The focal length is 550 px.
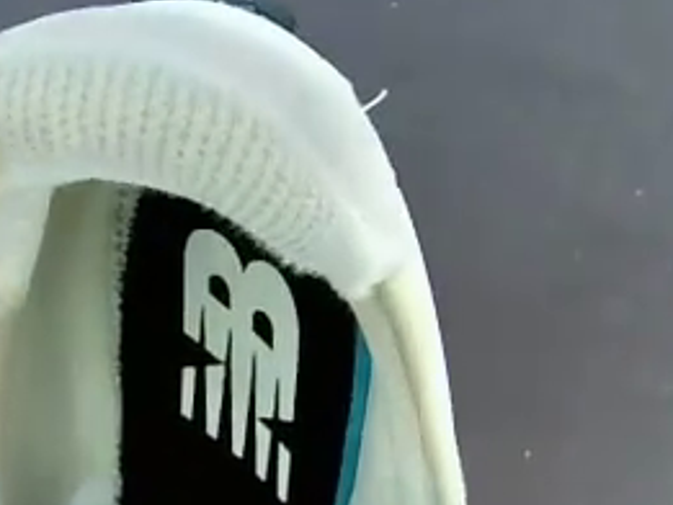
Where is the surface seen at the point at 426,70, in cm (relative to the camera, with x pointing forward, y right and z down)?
(15.8, 2.9, -5.5)

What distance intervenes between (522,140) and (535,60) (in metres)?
0.028

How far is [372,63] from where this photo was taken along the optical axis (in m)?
0.157

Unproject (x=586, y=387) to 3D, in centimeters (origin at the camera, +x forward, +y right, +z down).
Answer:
(16.7, 8.6, 4.0)

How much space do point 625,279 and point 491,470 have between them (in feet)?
0.256

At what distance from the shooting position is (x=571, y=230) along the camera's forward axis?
0.164 meters

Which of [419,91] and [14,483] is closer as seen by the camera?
[14,483]

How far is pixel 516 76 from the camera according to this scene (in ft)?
0.528

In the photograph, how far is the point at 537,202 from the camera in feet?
0.535

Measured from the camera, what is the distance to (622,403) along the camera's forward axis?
16.9 centimetres

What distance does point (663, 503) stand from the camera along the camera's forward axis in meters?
0.174

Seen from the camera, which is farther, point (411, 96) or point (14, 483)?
point (411, 96)

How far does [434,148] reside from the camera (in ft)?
0.523

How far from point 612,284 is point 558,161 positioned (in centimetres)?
4.3

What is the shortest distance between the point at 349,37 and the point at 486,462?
0.452 feet

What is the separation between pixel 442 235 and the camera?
16.1 cm
